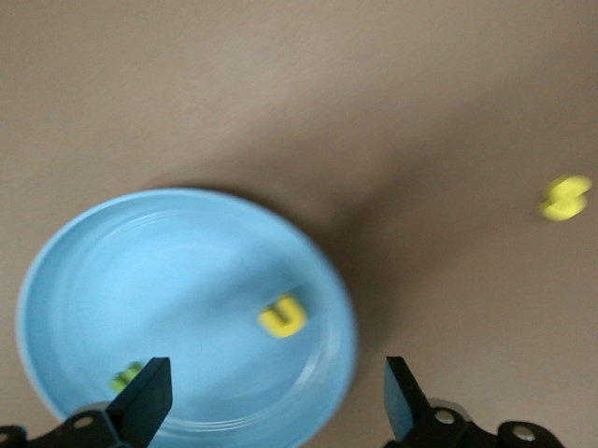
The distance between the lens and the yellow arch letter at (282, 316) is 228 millimeters.
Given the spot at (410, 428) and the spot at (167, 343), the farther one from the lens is the spot at (167, 343).
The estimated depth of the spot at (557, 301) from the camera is 243 millimeters.
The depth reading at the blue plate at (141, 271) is 225 millimeters.
